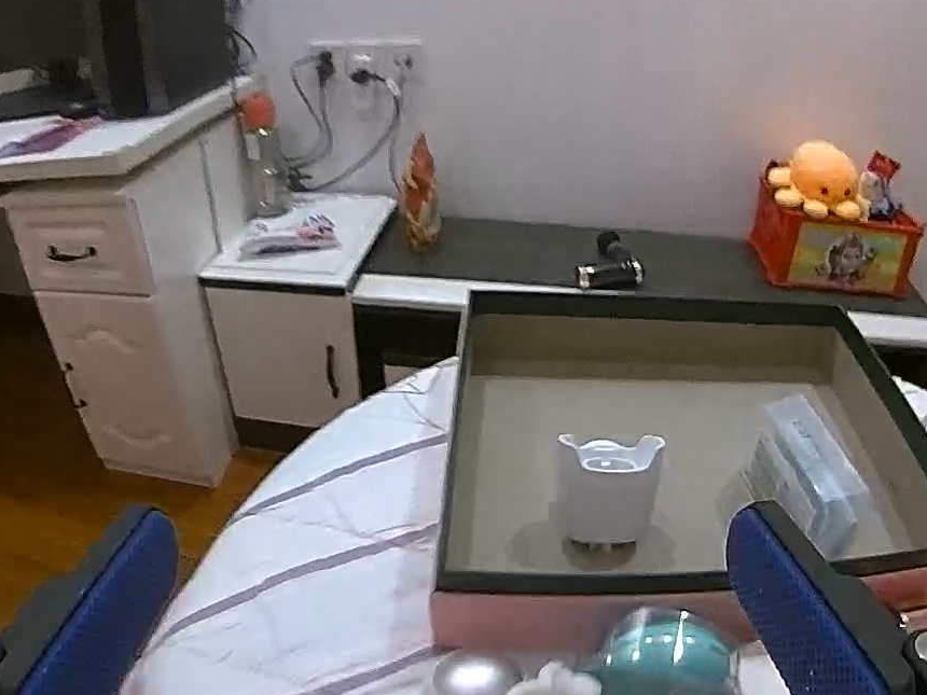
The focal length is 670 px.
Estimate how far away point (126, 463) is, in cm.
129.6
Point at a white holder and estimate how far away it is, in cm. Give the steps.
Position in the image: (609, 483)
Edges: (556, 489), (657, 491)
Size in the image = sqrt((657 - 556)^2 + (491 - 489)^2) = 101 px
Physical size ≈ 5.0 cm
Depth = focal length * physical size / size in the image = 670 * 5.0 / 101 = 33.2 cm
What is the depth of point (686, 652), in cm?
22.7
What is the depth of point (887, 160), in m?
1.183
